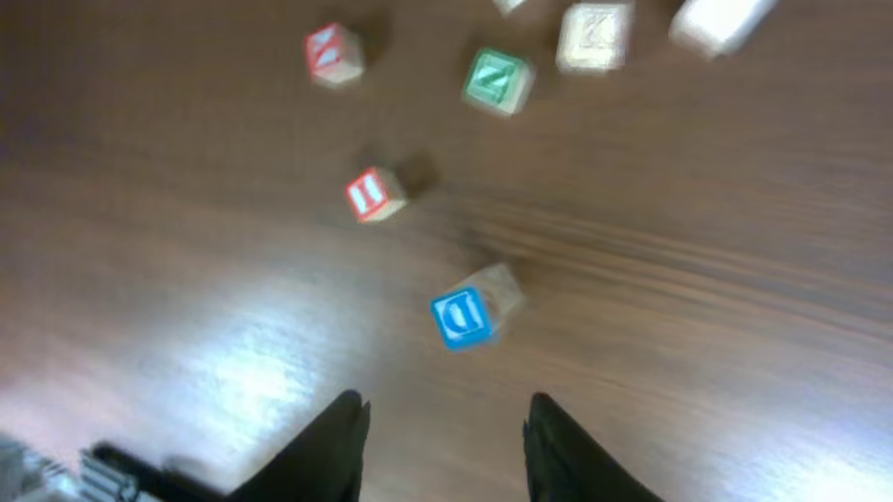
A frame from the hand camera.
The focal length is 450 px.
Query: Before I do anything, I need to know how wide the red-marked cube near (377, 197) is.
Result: 0.041 m
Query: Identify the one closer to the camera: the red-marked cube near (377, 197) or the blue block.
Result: the blue block
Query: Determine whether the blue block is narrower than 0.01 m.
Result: no
